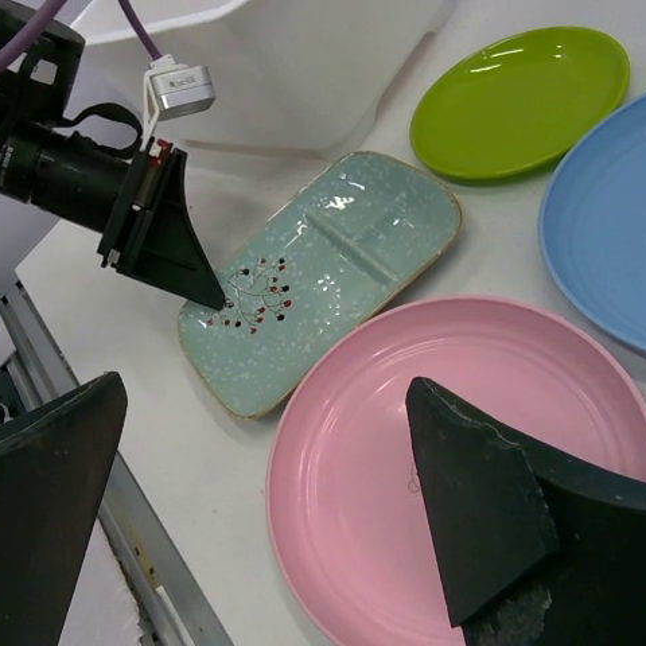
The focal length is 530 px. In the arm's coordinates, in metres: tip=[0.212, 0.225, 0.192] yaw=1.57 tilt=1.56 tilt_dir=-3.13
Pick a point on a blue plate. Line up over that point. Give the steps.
Blue plate: pixel (629, 209)
Going straight down, the gripper lands at: (443, 545)
Offset right in the picture ≈ 0.144 m
Offset up in the picture ≈ 0.167 m
Picture right, in the arm's axes = (cos(yaw), sin(yaw)) = (cos(1.57), sin(1.57)) = (0.001, 1.000)
Picture up, in the arm's axes = (-sin(yaw), cos(yaw)) = (-1.000, 0.001)
Move = offset right * picture right + offset up * picture up = 0.144 * (0.001, 1.000) + 0.167 * (-1.000, 0.001) = (-0.167, 0.144) m
Target = tip + move = (0.212, 0.225) + (-0.167, 0.144) = (0.045, 0.369) m
Distance to move = sqrt((-0.167)^2 + 0.144^2) = 0.221 m
Lined up already (within 0.02 m)? 0.221 >= 0.02, so no
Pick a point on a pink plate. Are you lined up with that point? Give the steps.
Pink plate: pixel (347, 521)
Going straight down, the gripper lands at: (443, 545)
Offset right in the picture ≈ -0.050 m
Offset up in the picture ≈ 0.020 m
Picture right, in the arm's axes = (cos(yaw), sin(yaw)) = (cos(1.57), sin(1.57)) = (0.001, 1.000)
Picture up, in the arm's axes = (-sin(yaw), cos(yaw)) = (-1.000, 0.001)
Move = offset right * picture right + offset up * picture up = -0.050 * (0.001, 1.000) + 0.020 * (-1.000, 0.001) = (-0.020, -0.050) m
Target = tip + move = (0.212, 0.225) + (-0.020, -0.050) = (0.192, 0.175) m
Distance to move = sqrt((-0.020)^2 + (-0.050)^2) = 0.054 m
Lined up (within 0.02 m)? 0.054 >= 0.02, so no
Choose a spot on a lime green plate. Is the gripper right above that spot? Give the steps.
Lime green plate: pixel (516, 104)
Going straight down, the gripper lands at: (443, 545)
Offset right in the picture ≈ 0.115 m
Offset up in the picture ≈ 0.299 m
Picture right, in the arm's axes = (cos(yaw), sin(yaw)) = (cos(1.57), sin(1.57)) = (0.001, 1.000)
Picture up, in the arm's axes = (-sin(yaw), cos(yaw)) = (-1.000, 0.001)
Move = offset right * picture right + offset up * picture up = 0.115 * (0.001, 1.000) + 0.299 * (-1.000, 0.001) = (-0.299, 0.115) m
Target = tip + move = (0.212, 0.225) + (-0.299, 0.115) = (-0.087, 0.340) m
Distance to move = sqrt((-0.299)^2 + 0.115^2) = 0.320 m
Lined up (within 0.02 m)? 0.320 >= 0.02, so no
